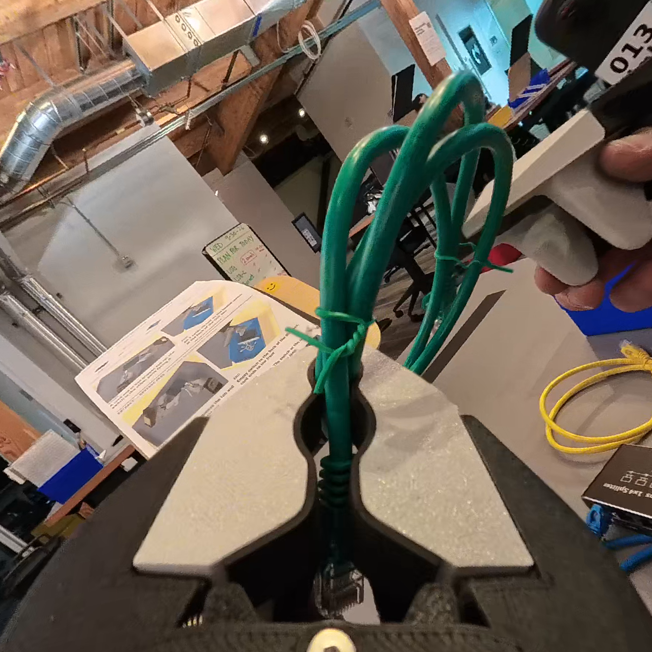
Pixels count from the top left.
Prompt: What is the depth value of pixel 37,116 in m?
Response: 3.0

Prompt: Find the real distance, not the image one, between pixel 37,116 and pixel 208,34. In m, please.
Response: 1.5

Prompt: Tell which is farther away: pixel 555,333 or pixel 97,221.
Response: pixel 97,221

Prompt: What's the depth to pixel 208,34 in m?
Response: 3.6

Prompt: 2 m: is pixel 101,106 farther than that from the camera? True or false?
Response: true

